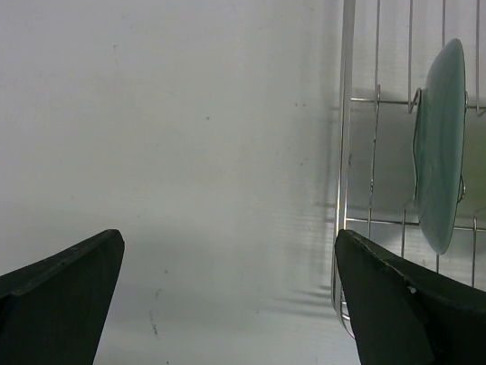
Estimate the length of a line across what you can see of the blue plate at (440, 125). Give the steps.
Real size ≈ 12.5 cm
Edges: (433, 248), (444, 47)
Size in the image = √((444 - 433)² + (248 - 47)²) = 201 px
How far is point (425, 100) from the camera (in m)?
0.22
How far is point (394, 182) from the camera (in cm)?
32.7
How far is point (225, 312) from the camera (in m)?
0.33
